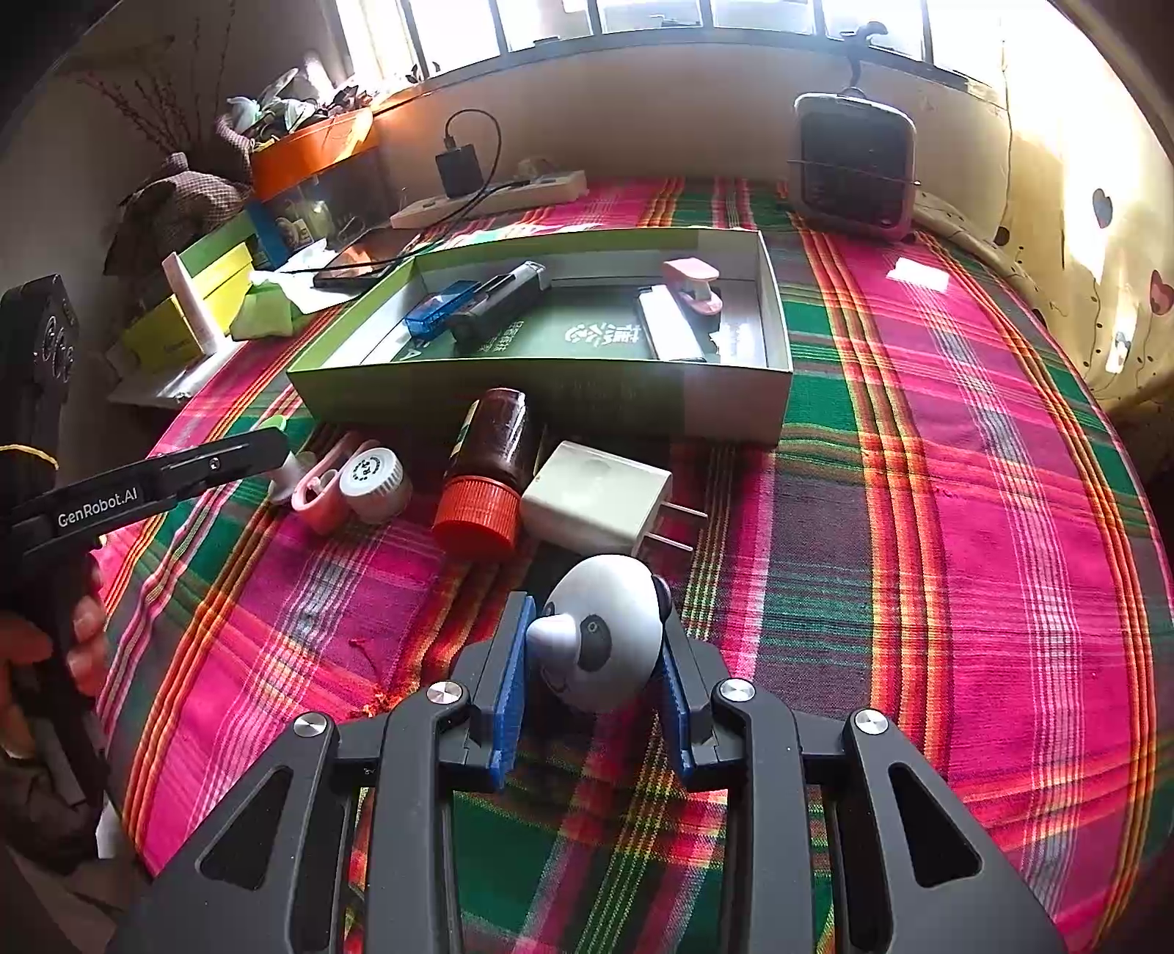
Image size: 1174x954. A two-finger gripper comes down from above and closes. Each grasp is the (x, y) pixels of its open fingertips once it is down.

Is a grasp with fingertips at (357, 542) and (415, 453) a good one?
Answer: Yes

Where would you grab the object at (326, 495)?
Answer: [[296, 551], [415, 448]]

